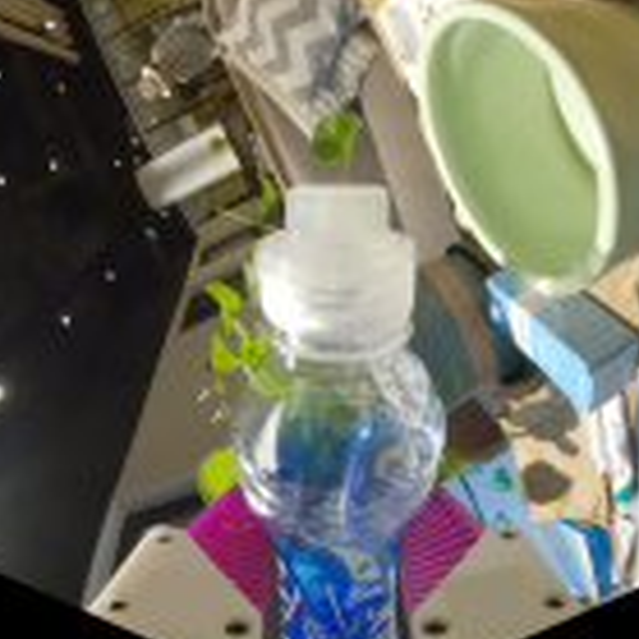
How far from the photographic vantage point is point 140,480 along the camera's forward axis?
1.974 metres

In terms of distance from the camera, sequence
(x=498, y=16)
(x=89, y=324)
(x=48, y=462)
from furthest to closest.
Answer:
1. (x=89, y=324)
2. (x=48, y=462)
3. (x=498, y=16)

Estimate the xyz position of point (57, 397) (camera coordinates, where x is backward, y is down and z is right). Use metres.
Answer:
(-2.504, 0.588, -1.979)

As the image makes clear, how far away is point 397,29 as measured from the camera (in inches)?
10.32

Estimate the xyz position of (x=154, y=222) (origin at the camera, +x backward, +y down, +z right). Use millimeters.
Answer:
(-5104, -1319, -2293)

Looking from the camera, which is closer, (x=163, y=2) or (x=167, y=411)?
(x=167, y=411)

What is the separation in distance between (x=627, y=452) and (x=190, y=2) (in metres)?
4.173

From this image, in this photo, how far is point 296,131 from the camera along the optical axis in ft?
3.884

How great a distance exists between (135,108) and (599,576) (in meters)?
6.692

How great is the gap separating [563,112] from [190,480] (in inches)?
81.95

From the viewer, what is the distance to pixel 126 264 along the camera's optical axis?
180.54 inches

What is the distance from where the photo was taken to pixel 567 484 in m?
0.281

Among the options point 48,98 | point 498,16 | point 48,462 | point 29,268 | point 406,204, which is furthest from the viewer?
point 48,98

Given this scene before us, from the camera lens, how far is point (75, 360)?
2867mm

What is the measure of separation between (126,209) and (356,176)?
459.3cm

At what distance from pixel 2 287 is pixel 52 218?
1151 millimetres

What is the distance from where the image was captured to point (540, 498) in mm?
308

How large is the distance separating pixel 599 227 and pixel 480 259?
0.251 metres

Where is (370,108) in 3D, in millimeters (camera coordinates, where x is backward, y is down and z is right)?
(-1062, -623, 143)

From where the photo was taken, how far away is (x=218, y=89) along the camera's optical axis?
491.7 cm

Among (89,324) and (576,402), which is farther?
(89,324)

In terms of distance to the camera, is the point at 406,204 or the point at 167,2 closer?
the point at 406,204

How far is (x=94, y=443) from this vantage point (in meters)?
2.373
